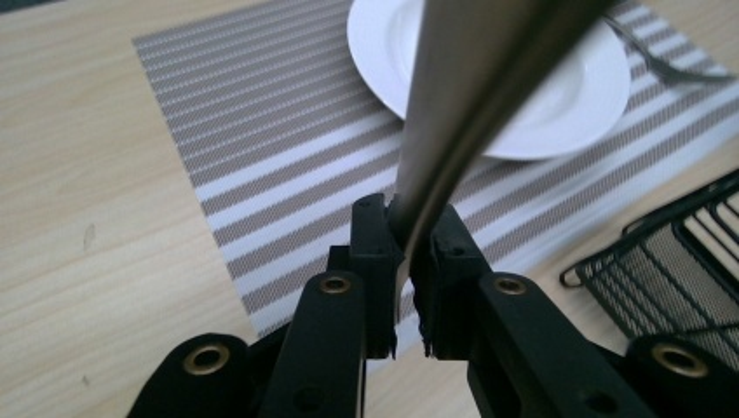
Input: What's the camera depth reading for the white plate at column 558, row 105 (cm)? No need to be exact.
Output: 28 centimeters
Input: Is it the case that the spot at pixel column 664, row 143 is closer to the camera than the spot at pixel column 81, row 199? (yes/no)
Output: no
Input: Need to know the nearer one: the spot at pixel column 119, row 35 or the spot at pixel column 110, row 368.
Output: the spot at pixel column 110, row 368
Input: From this vantage point, how far off is the spot at pixel column 462, row 204 (cm)? No need to be exact.
Output: 26 centimeters
Input: How far is the spot at pixel column 110, row 368 from the white plate at column 558, row 105 (cm)? No need to be exact.
Output: 33 centimeters
Input: If I'm looking through this camera, how far away is the spot at pixel column 152, row 86 (cm)? No need to be exact.
Output: 27 centimeters
Input: Q: distance between the spot at pixel column 81, row 199 and the spot at pixel column 462, row 204 (cm)? No need to be exact.
Output: 24 centimeters
